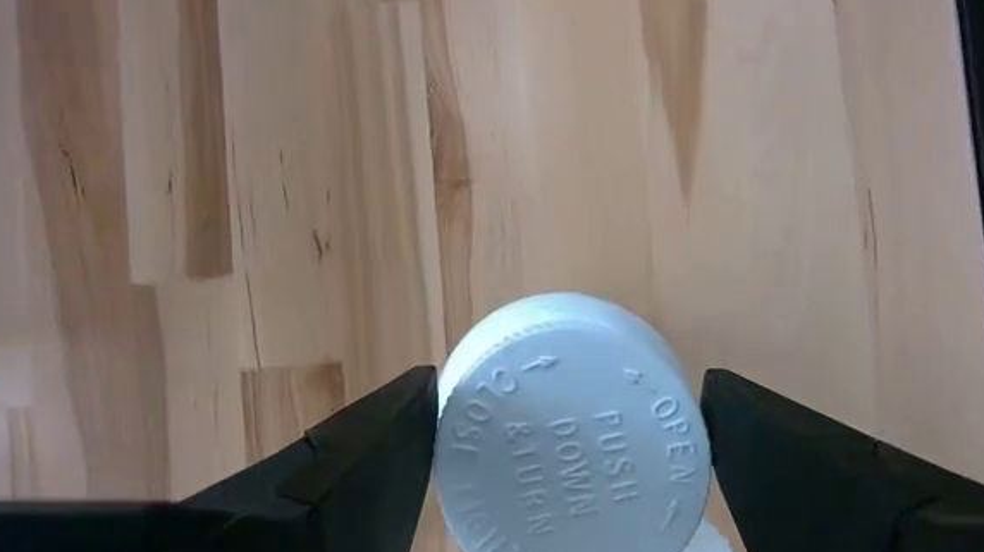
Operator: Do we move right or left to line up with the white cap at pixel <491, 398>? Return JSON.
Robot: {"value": "left"}
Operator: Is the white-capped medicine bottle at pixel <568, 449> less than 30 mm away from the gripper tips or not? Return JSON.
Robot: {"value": true}
